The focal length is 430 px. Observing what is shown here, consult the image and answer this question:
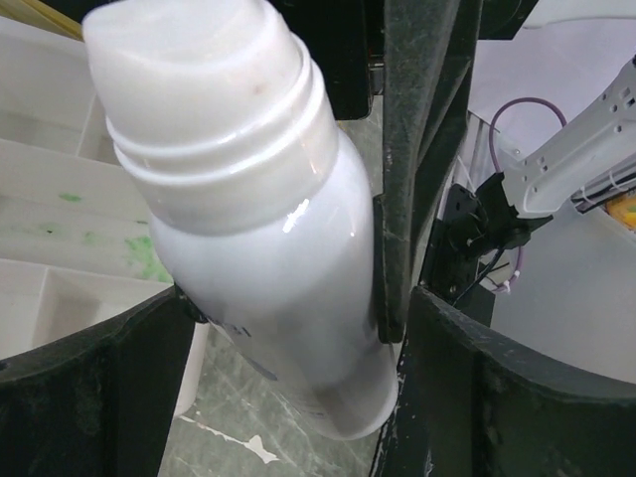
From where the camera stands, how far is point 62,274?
0.620 ft

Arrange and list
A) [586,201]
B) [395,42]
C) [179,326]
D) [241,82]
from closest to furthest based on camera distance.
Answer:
[241,82] < [395,42] < [179,326] < [586,201]

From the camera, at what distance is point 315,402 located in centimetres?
11.8

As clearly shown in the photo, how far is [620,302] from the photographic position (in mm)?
769

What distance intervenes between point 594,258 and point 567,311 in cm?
16.1

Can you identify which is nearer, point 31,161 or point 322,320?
point 322,320

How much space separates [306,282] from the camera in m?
0.08

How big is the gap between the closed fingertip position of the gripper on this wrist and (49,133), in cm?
17.5

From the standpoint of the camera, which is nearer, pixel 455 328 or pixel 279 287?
pixel 279 287

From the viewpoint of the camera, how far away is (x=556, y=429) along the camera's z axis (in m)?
0.05

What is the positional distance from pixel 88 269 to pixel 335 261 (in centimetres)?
19.5

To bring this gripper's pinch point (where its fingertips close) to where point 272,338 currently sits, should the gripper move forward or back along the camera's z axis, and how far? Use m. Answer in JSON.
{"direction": "back", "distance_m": 0.060}

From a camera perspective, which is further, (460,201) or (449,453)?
(460,201)

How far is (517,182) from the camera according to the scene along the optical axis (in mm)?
492

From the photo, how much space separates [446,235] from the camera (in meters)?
0.62

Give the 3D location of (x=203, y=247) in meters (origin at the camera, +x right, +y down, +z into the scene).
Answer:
(-0.020, 0.002, 0.074)

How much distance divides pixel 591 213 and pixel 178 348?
92.9 cm

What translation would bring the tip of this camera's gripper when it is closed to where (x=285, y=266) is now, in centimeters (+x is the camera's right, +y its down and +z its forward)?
(0.1, -1.3, -7.3)

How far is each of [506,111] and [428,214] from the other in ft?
2.49

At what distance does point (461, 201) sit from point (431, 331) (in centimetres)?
59.2

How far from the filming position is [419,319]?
0.402 feet

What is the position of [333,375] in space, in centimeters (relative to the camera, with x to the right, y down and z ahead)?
(0.4, 3.4, 10.6)

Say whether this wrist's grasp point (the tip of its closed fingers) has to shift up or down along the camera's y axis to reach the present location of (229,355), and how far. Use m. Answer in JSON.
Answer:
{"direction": "down", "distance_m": 0.102}

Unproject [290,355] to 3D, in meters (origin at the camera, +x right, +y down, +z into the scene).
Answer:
(-0.006, 0.026, 0.095)

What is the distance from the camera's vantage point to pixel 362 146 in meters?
0.64

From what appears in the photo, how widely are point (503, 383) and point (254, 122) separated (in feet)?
0.19

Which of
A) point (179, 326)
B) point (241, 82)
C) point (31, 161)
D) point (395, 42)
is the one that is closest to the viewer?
point (241, 82)
